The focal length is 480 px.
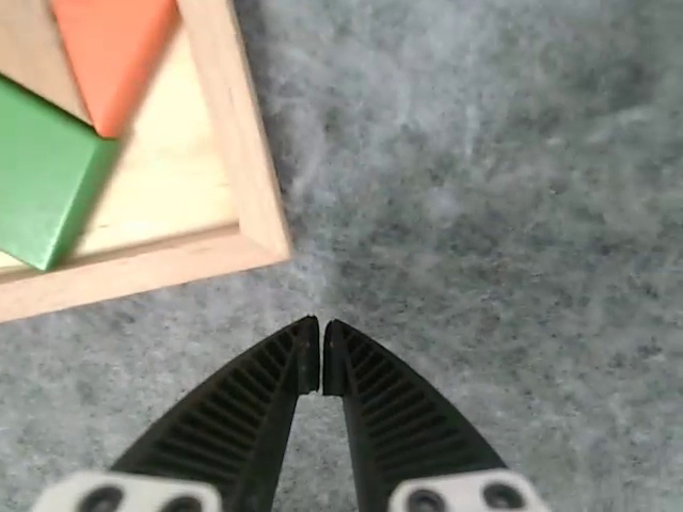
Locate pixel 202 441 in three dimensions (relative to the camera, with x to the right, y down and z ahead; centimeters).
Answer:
(-2.4, 3.4, 8.6)

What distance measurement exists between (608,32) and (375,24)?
0.056m

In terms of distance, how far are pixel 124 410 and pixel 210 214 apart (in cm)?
6.6

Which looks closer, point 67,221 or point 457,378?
point 67,221

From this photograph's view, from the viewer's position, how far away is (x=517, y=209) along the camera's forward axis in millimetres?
127

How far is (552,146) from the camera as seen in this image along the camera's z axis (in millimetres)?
122

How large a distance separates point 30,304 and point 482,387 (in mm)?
125

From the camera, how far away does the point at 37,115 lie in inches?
4.42

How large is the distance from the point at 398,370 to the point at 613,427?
0.084 m

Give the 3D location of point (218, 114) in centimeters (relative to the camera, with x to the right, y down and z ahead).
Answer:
(-2.6, -3.0, 10.9)

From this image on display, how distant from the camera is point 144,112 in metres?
0.118

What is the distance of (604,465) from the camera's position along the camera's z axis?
0.149 meters

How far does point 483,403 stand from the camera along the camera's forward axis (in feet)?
0.469

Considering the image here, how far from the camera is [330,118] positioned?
4.75 inches

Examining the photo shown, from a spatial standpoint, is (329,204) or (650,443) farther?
(650,443)

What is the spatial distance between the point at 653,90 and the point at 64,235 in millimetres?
150

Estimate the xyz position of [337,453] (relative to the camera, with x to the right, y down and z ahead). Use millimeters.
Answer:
(1, 62, 148)

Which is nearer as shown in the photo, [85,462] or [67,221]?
[67,221]

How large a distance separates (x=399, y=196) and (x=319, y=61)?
3.9 cm

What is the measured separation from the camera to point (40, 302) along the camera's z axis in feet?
0.412

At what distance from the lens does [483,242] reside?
129 mm
